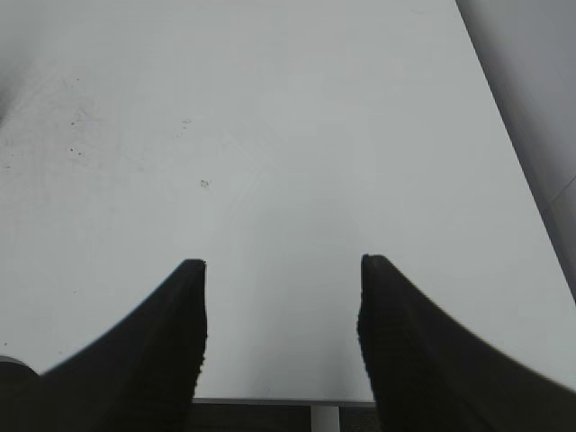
[request] Is the camera closer to the spot at pixel 178,325 than to the spot at pixel 451,237? Return a boolean.
[reply] true
[request] Is the camera closer to the spot at pixel 193,211 than to the spot at pixel 83,404? Return a boolean.
[reply] false
[request] Is the camera closer to the spot at pixel 278,123 than to the spot at pixel 483,383? Return a boolean.
[reply] false
[request] Find the distance between the spot at pixel 427,277 and the spot at pixel 178,325. Use mm. A rough figure will do. Tell me briefly.
[reply] Best guess: 312 mm.
